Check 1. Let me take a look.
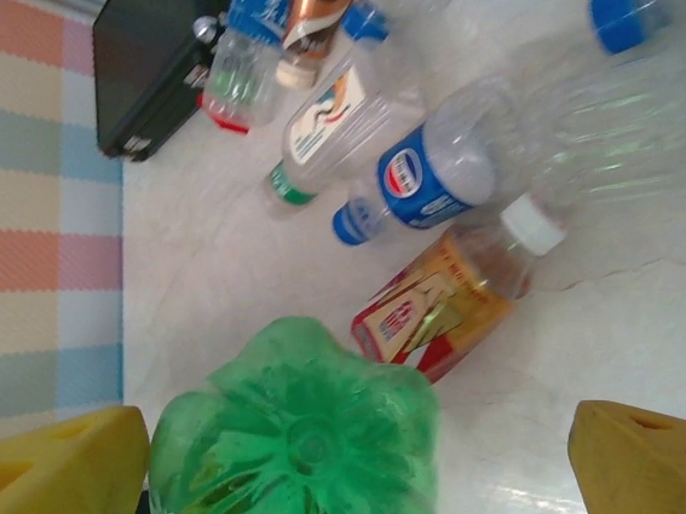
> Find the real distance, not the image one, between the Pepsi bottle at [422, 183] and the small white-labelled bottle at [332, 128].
8.2 centimeters
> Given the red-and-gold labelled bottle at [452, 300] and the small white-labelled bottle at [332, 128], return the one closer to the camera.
The red-and-gold labelled bottle
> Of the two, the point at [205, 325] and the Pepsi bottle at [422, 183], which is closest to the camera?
The Pepsi bottle at [422, 183]
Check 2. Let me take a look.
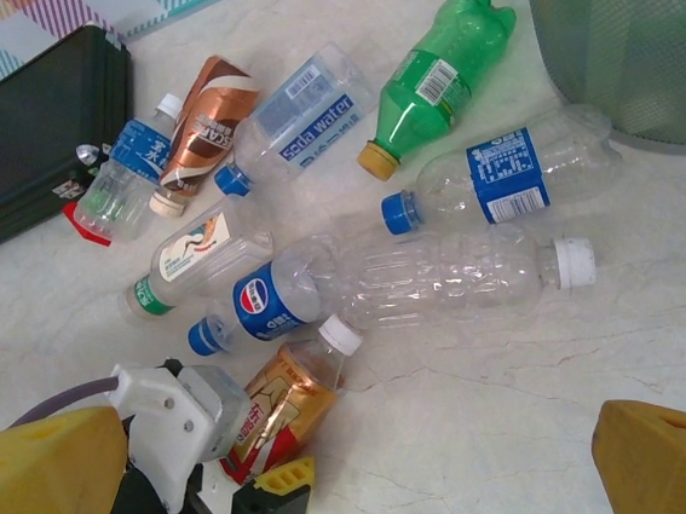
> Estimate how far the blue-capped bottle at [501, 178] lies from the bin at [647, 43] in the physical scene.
10.4 centimeters
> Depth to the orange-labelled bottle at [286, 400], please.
32.5 centimeters
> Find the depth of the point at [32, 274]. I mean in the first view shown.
68.9 centimeters
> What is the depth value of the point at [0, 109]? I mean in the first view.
68.1 centimeters
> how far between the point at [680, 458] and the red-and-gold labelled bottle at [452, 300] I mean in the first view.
17.6 centimeters
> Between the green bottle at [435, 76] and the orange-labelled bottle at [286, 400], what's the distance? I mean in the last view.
25.3 centimeters
